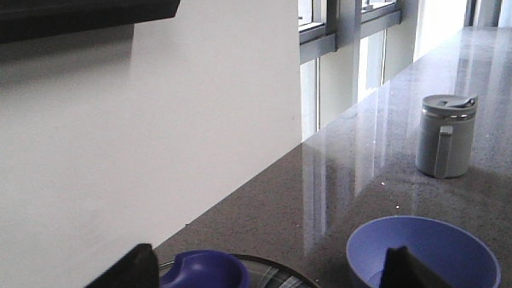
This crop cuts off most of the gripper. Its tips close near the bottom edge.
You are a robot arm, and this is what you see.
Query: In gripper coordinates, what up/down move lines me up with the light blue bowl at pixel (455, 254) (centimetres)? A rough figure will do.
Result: Down by 20 centimetres.
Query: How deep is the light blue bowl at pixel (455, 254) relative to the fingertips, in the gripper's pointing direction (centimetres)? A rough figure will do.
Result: Roughly 31 centimetres.
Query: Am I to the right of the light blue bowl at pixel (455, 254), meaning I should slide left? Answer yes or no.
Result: No.
